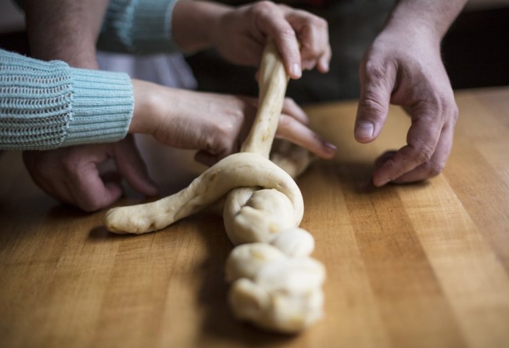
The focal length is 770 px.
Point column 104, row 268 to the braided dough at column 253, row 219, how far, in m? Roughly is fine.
approximately 0.15 metres

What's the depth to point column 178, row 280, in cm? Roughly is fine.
approximately 67 centimetres

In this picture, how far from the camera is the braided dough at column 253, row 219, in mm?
approximately 660 millimetres

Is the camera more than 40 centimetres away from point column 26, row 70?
yes

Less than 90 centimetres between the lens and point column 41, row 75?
yes

